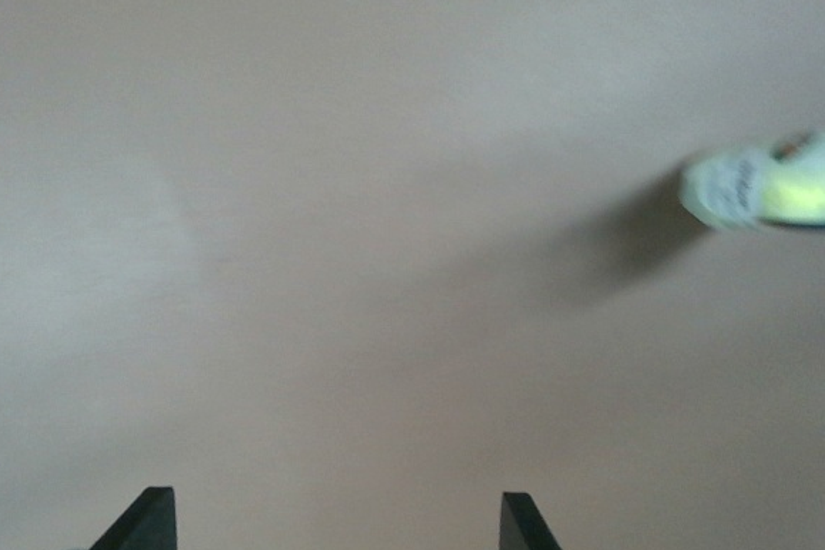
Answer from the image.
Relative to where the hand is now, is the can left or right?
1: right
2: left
1
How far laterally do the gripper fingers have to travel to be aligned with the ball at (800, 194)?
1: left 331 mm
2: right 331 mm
2
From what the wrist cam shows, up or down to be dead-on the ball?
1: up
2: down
1
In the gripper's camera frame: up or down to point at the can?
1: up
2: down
1
